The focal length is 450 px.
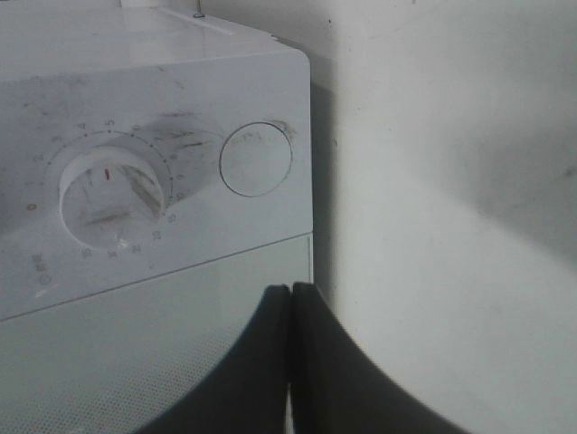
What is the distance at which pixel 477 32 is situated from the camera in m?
0.13

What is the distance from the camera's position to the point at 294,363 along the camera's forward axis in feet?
0.33

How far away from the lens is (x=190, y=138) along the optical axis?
0.19m

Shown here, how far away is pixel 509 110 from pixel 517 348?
7.6 cm

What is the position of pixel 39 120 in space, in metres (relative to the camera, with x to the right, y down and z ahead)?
(-0.090, -0.035, 0.163)

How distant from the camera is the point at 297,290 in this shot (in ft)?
0.37

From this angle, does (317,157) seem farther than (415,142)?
Yes

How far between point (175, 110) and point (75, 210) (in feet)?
0.18

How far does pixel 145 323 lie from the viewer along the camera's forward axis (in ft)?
0.72

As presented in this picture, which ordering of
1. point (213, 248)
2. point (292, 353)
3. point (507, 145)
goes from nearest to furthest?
point (292, 353) → point (507, 145) → point (213, 248)

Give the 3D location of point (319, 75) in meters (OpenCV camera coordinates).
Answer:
(0.016, -0.072, 0.227)

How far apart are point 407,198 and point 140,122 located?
11.1 cm

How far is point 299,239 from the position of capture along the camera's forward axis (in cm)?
23.7

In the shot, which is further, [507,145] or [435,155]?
[435,155]

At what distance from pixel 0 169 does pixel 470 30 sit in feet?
0.55

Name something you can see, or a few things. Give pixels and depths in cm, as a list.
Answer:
- round button (257,160): 20.5 cm

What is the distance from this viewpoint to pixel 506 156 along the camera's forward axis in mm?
135

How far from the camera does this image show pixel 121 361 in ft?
0.73
